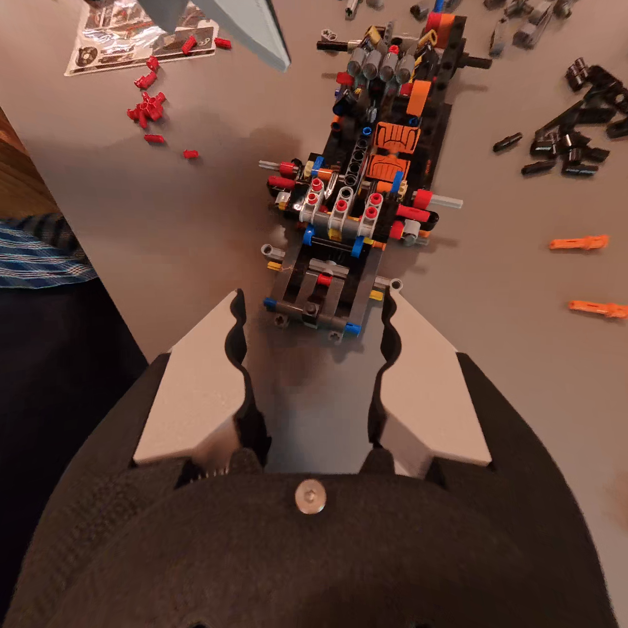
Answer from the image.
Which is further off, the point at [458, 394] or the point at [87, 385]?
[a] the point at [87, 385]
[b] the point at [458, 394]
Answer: a
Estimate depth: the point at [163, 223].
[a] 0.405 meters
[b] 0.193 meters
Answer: b
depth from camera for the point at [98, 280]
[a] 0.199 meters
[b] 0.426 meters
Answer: a
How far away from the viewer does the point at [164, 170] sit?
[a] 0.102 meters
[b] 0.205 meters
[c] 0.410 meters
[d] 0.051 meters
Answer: b
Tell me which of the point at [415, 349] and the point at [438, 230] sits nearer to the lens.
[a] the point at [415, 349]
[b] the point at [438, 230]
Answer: a
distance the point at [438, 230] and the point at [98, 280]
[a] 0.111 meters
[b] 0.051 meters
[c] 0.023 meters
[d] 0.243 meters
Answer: d
